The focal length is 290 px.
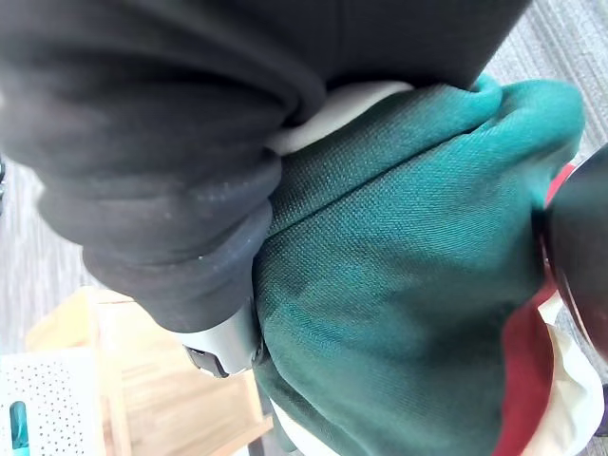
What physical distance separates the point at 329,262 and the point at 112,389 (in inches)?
21.41

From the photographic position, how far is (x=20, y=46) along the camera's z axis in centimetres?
3.4

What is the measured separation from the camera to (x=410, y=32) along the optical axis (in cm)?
5.4

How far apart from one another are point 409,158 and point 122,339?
0.573 metres

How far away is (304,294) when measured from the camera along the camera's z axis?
0.072 metres

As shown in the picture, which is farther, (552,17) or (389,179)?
(552,17)

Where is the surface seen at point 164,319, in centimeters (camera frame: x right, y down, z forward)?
(-3.1, 1.8, 6.6)

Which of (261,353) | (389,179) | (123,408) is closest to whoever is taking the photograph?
(389,179)

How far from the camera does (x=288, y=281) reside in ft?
0.236

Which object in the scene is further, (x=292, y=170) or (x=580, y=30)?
(x=580, y=30)

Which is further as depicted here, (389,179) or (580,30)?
(580,30)

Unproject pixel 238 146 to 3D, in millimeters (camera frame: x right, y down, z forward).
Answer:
(-11, -17, 52)

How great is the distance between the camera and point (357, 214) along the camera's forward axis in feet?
0.214

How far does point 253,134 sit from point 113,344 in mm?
557

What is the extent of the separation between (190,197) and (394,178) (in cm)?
4.3

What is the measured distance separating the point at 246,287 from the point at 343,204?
0.030m

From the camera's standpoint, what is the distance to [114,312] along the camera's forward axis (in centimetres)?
49.9

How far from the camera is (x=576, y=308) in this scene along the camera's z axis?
8.5 centimetres

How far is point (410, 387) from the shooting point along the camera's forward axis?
83 mm

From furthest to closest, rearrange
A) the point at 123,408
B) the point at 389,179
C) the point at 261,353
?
the point at 123,408 > the point at 261,353 > the point at 389,179

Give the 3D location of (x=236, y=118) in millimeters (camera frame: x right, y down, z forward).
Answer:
(-10, -21, 49)

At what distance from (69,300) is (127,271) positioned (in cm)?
57.0

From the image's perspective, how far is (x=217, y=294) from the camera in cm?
6.4
